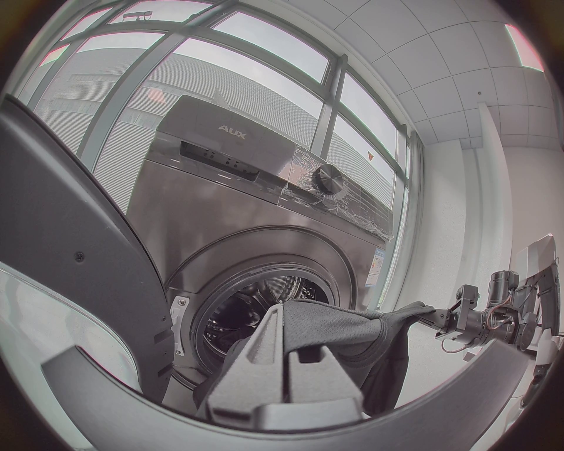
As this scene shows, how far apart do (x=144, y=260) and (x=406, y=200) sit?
266.3 cm

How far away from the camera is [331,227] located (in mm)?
294

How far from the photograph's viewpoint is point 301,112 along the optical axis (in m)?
1.129

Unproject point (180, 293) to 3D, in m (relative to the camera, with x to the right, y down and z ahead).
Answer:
(-0.159, 0.107, 0.200)

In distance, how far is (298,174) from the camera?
0.248 meters

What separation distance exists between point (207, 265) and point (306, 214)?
184 mm

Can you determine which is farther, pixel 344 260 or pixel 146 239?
pixel 344 260

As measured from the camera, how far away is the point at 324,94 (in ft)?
3.758

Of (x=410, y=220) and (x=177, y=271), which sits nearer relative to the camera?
(x=177, y=271)

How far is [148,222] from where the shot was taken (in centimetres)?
17.0

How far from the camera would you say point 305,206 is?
0.865ft

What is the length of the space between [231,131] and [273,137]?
0.071 m

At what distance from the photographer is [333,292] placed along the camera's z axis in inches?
12.70

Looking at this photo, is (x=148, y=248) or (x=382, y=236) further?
(x=382, y=236)

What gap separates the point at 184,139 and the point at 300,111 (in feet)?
4.322

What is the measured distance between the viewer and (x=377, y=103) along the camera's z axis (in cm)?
156.6

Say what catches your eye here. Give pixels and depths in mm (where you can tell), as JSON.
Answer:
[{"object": "drum", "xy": [258, 305], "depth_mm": 559}, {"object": "shirt", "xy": [335, 329]}]

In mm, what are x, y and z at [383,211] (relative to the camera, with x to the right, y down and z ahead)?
(279, -36, 375)
